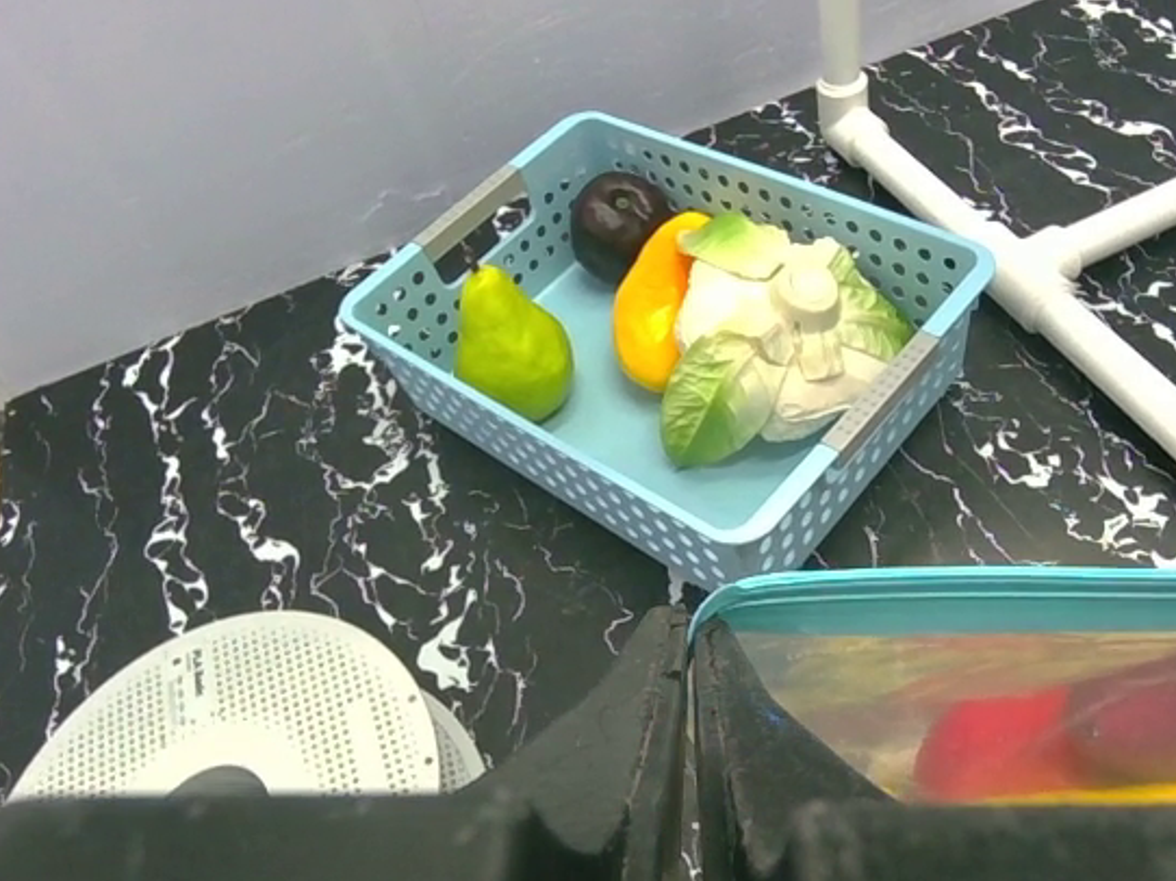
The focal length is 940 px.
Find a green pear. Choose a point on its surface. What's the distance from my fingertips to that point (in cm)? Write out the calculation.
Where the fingertips would meet: at (686, 637), depth ≈ 14.9 cm
Green pear: at (510, 333), depth ≈ 50.7 cm
Ahead = object depth - fingertip depth = 50.7 - 14.9 = 35.8 cm
Right of the fingertips ≈ -10.0 cm
Down from the fingertips ≈ -12.2 cm
Straight-line distance = √(ahead² + right² + down²) = √(35.8² + (-10.0)² + (-12.2)²) = 39.1 cm
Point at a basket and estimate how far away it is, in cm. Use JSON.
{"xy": [662, 504], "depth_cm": 40.0}
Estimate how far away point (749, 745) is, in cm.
9.1
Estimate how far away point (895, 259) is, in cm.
49.6
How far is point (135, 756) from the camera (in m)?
0.40
